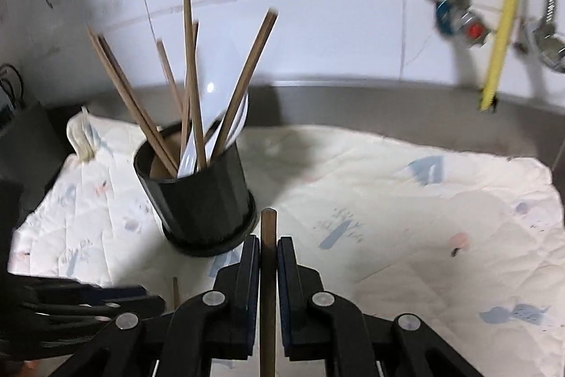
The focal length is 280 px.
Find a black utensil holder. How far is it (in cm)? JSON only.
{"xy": [207, 211], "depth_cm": 25.2}
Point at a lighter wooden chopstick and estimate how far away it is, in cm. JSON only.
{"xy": [194, 101], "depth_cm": 19.5}
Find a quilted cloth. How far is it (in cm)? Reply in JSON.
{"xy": [463, 241], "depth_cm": 24.0}
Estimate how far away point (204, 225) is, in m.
0.261
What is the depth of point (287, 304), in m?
0.079
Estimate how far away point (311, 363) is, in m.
0.188
